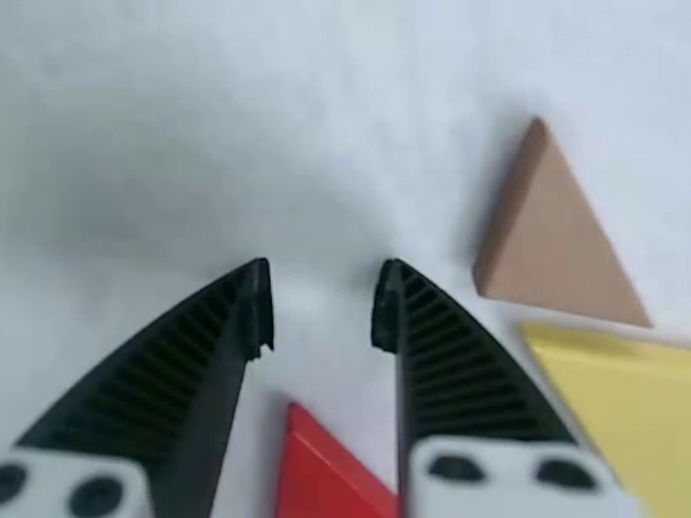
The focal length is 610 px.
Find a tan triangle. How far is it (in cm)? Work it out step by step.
Location: (552, 234)
Endpoints: (475, 284), (598, 220)
Size in pixels = √((598 − 475)² + (284 − 220)²) = 139 px
True size ≈ 2.4 cm
Depth = focal length × true size ÷ size in pixels = 610 × 2.4 ÷ 139 = 10.5 cm
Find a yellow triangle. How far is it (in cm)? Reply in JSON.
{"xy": [641, 396], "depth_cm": 12.2}
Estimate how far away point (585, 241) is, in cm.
10.6
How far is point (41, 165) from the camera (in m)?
0.115
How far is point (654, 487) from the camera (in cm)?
13.4
